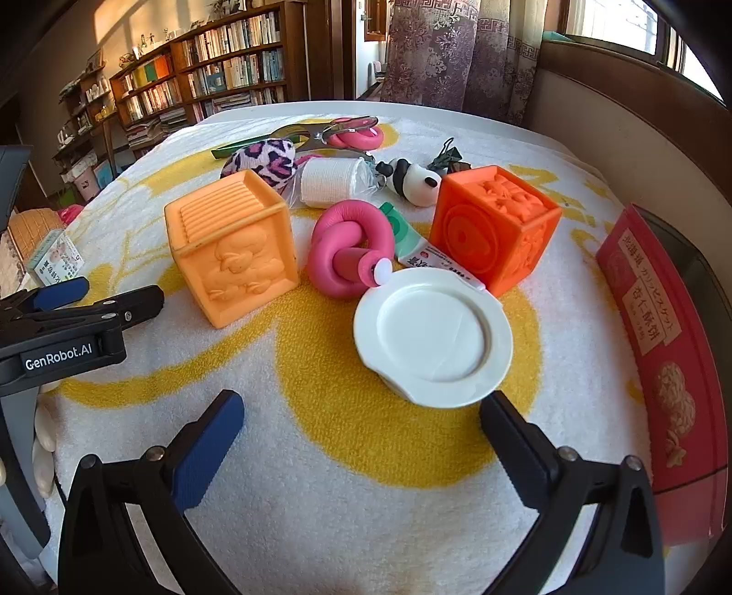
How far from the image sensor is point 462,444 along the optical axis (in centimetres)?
9.1

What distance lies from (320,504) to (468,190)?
5.50 inches

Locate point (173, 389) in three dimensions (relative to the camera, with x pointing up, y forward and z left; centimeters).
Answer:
(-3.5, 10.4, 8.5)

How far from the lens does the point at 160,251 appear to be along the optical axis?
0.158 metres

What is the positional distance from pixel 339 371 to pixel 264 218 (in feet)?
0.222

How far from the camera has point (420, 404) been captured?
0.264 ft

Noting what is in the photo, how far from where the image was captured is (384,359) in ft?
0.290

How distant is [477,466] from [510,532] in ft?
0.101

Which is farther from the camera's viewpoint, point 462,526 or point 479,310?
point 479,310

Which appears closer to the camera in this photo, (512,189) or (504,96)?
(512,189)

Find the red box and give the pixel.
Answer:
(664, 348)

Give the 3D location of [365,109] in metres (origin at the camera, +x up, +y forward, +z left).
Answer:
(0.305, 0.342, -0.009)

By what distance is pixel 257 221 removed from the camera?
0.331ft

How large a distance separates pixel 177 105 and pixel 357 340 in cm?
219.8

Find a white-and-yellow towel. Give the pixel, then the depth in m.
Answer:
(320,458), 0.090 m

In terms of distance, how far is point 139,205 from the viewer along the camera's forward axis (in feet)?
0.637

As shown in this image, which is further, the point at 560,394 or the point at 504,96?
the point at 504,96

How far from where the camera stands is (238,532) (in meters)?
0.070

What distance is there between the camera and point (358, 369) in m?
0.110
